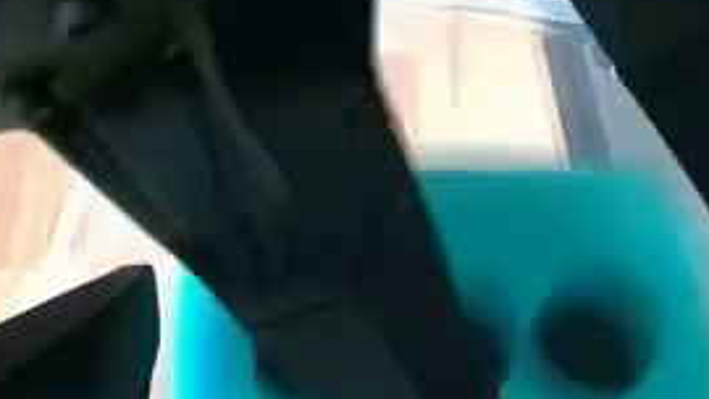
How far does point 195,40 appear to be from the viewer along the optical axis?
73mm

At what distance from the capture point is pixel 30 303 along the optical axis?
0.34m

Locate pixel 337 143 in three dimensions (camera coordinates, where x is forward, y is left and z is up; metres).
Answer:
(0.079, 0.001, 0.005)

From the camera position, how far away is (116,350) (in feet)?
0.31

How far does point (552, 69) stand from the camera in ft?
1.40

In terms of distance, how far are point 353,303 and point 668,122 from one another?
0.09m

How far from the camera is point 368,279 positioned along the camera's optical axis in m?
0.08

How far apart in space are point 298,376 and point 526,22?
38.3 centimetres

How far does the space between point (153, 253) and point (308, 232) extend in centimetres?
28.9

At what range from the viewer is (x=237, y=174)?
0.09 meters

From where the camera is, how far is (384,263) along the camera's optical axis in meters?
0.08

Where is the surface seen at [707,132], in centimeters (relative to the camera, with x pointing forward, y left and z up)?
(14.4, -6.1, 1.2)

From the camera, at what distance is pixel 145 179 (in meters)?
0.10

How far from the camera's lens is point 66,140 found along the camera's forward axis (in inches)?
4.05

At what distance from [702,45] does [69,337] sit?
0.11m

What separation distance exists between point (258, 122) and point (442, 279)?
2.4cm

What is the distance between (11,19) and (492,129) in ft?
1.13

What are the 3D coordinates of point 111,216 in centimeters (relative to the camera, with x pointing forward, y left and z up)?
(36.7, 10.2, -0.7)
